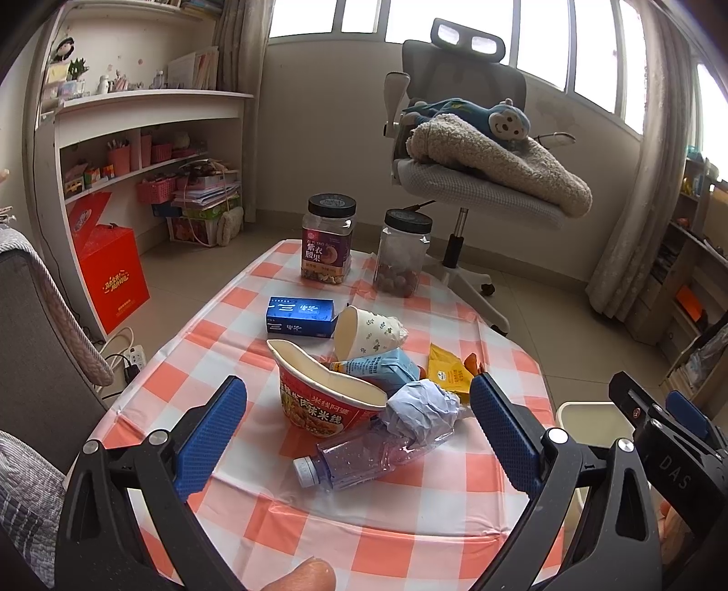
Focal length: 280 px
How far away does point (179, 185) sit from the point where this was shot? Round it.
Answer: 42 in
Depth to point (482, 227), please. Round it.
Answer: 52 in
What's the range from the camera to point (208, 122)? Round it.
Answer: 44 in
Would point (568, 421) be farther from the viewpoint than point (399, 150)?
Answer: nope
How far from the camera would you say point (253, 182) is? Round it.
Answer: 51 in
